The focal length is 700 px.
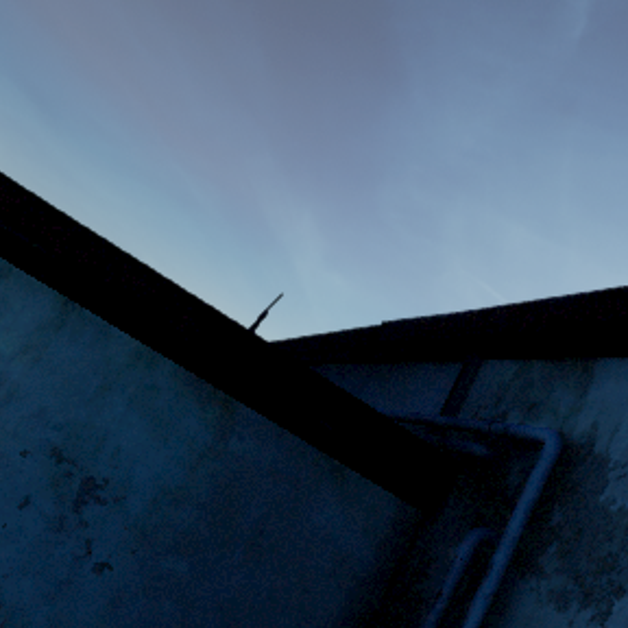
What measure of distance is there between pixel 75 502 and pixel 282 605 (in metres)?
0.94

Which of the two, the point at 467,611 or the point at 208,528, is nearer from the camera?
the point at 467,611

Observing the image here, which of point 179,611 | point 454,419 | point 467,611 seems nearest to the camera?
point 467,611

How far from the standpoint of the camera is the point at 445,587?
8.21ft

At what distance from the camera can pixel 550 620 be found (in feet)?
7.18

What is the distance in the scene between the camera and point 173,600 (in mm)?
2717

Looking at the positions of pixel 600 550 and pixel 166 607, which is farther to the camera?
pixel 166 607

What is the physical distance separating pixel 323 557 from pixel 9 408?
141 cm

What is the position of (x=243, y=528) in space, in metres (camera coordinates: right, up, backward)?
(-0.30, -0.88, -2.83)

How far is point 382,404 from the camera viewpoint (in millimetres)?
4194

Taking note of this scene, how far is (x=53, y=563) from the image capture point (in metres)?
2.58

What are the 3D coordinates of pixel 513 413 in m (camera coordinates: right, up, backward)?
(0.84, -0.43, -2.99)

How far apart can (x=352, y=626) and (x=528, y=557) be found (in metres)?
0.92

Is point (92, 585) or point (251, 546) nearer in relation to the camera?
point (92, 585)

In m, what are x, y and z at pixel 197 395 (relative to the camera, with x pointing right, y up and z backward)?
(-0.48, -0.34, -2.81)

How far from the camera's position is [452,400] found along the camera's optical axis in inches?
134

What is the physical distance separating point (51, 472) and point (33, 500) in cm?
12

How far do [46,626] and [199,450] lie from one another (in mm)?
851

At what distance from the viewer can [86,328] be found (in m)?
2.69

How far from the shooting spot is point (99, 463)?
267cm

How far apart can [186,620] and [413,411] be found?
64.6 inches

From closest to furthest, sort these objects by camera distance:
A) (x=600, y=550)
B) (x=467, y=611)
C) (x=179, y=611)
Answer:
(x=600, y=550) < (x=467, y=611) < (x=179, y=611)

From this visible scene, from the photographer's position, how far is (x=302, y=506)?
2.92m
